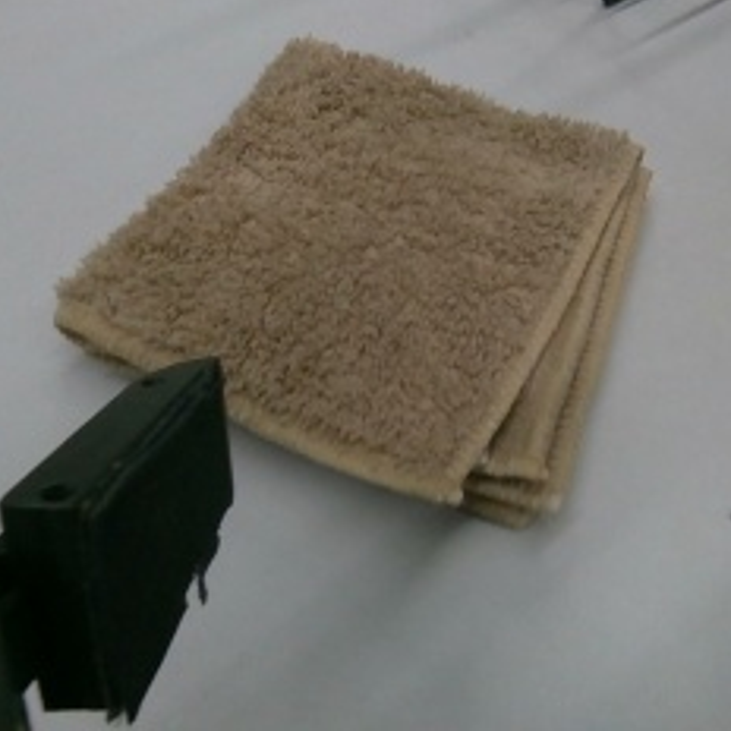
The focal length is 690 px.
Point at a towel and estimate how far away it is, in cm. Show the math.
Pixel: (370, 259)
Edges: (150, 201), (605, 341)
Size in the image = √((605 − 150)² + (341 − 201)²) = 476 px
True size ≈ 13.2 cm
Distance = focal length × true size / size in the image = 690 × 13.2 / 476 = 19.1 cm
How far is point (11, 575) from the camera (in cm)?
6.6
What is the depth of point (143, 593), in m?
0.07
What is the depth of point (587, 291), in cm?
18.2
